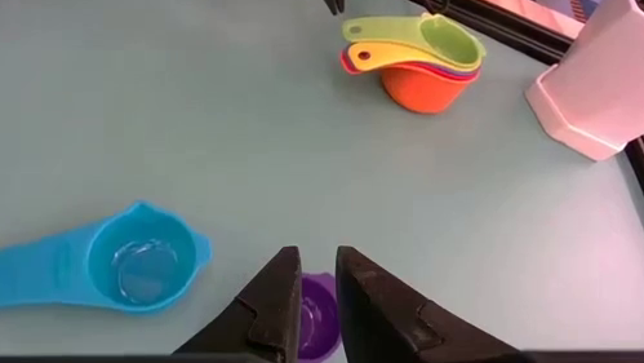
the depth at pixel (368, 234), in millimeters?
326 millimeters
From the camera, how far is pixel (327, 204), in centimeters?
32.7 centimeters
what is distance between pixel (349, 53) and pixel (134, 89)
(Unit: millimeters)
177 millimeters
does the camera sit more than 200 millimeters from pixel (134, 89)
Yes
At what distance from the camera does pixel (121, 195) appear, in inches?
10.6 inches
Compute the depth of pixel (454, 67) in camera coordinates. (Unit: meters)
0.383 meters
